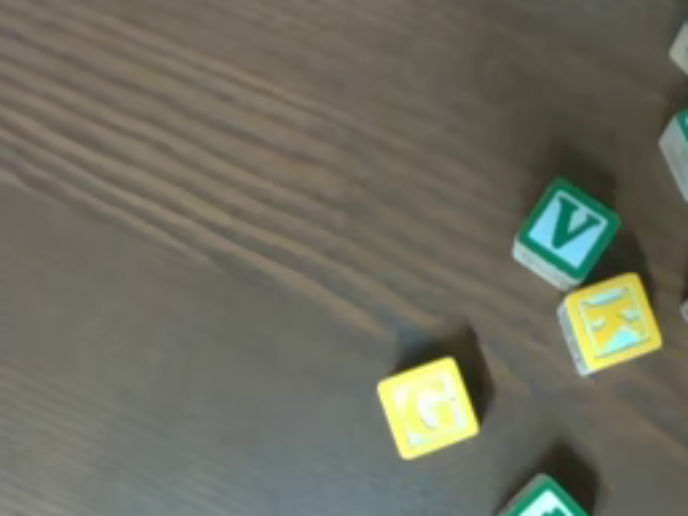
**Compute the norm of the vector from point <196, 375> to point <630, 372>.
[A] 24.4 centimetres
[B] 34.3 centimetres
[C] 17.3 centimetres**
C

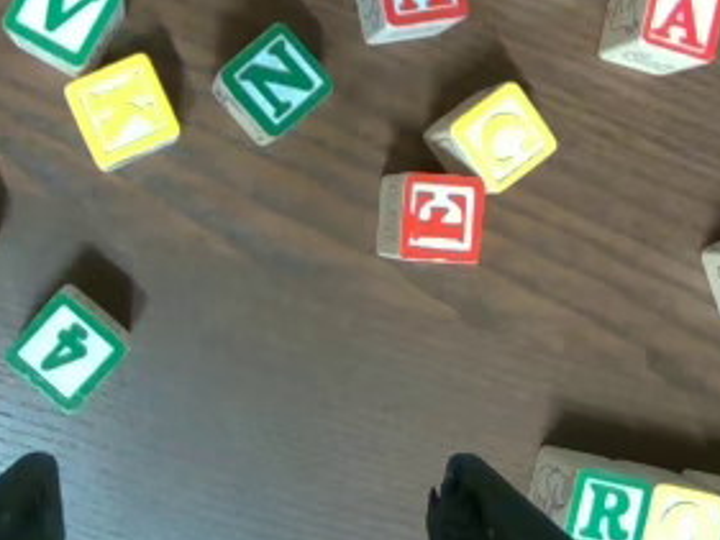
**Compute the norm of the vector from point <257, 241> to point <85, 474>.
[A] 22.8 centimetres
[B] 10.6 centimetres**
B

